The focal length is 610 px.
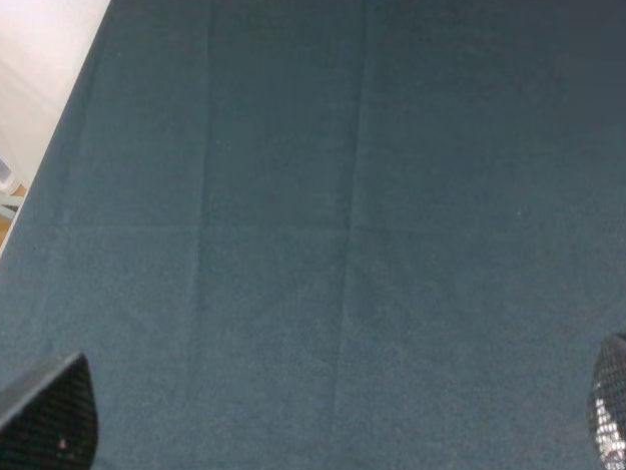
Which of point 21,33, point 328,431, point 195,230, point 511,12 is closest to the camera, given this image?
point 328,431

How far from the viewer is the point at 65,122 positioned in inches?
17.37

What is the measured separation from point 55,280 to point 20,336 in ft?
0.12

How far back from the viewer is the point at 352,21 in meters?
0.49

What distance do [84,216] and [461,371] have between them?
253 mm

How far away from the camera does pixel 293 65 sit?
0.46m

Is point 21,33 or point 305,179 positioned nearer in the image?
point 305,179

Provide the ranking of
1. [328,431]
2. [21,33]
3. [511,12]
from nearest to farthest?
[328,431] → [511,12] → [21,33]

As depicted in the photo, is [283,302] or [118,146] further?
[118,146]

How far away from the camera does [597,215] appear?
1.258 ft

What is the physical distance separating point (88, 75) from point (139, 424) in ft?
0.90

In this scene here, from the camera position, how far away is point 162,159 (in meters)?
0.42

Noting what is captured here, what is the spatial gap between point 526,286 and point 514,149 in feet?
0.34

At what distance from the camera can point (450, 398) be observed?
1.072ft

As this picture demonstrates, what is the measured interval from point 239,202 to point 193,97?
0.10 meters

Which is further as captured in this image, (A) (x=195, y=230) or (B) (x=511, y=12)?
(B) (x=511, y=12)

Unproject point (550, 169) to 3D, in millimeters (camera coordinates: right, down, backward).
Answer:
(157, -43, -403)

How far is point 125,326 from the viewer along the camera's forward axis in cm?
35.5

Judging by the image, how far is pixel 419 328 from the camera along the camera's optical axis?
0.35 metres

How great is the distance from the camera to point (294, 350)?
34.4 centimetres

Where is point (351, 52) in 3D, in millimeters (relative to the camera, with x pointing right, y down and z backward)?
(29, -140, -469)

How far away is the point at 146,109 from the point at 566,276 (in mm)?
306

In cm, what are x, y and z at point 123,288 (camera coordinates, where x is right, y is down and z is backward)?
(-11.4, 3.2, -36.8)
